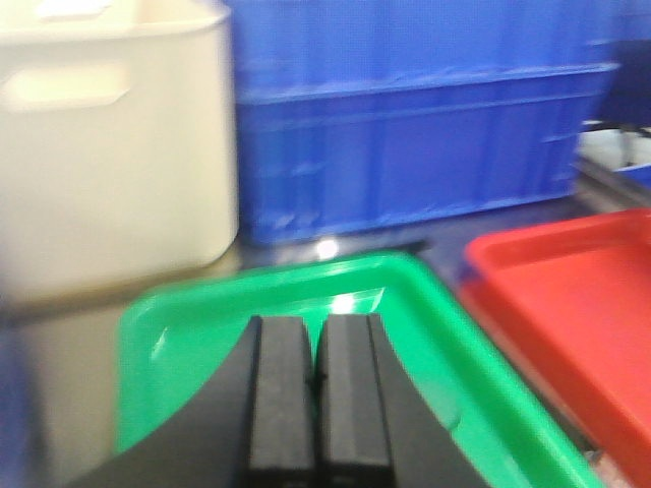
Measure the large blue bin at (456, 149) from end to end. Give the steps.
Real size: about 38.6 cm
Endpoints: (240, 170), (574, 139)
Apparent size = sqrt((574 - 240)^2 + (170 - 139)^2) = 335 px
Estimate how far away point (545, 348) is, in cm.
38.8
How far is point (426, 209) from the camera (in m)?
0.576
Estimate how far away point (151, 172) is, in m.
0.419
